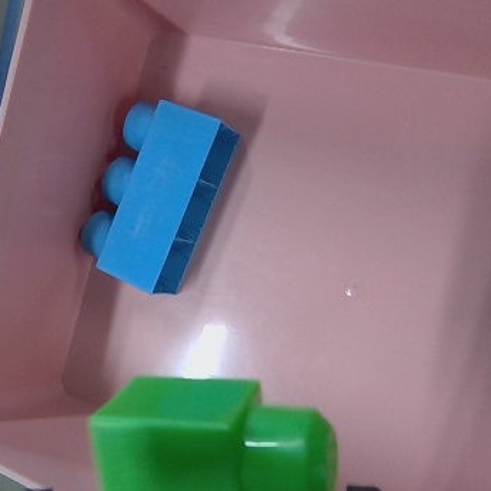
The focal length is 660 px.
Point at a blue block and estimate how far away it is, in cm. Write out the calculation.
Position in the image: (163, 193)
Opposite edges: (123, 278), (190, 110)
Size in the image = √((190 - 123)² + (278 - 110)²) = 181 px
Physical size ≈ 9.4 cm
Depth = focal length × physical size / size in the image = 660 × 9.4 / 181 = 34.3 cm
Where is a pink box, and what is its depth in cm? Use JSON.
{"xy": [397, 270], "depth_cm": 32.5}
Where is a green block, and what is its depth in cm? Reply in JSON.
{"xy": [217, 477], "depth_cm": 15.0}
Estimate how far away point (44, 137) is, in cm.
32.8
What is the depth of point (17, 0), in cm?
43.0
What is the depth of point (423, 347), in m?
0.320
